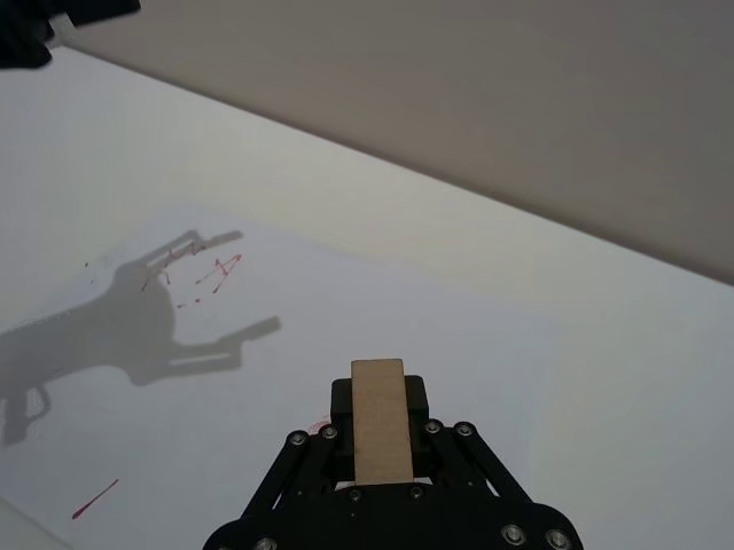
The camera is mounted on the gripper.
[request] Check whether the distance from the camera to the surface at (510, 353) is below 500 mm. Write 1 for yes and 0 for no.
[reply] 1
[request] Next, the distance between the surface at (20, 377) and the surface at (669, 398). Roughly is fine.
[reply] 350 mm
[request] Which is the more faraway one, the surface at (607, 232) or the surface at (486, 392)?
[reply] the surface at (607, 232)
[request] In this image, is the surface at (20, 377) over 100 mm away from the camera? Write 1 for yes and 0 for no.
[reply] 1
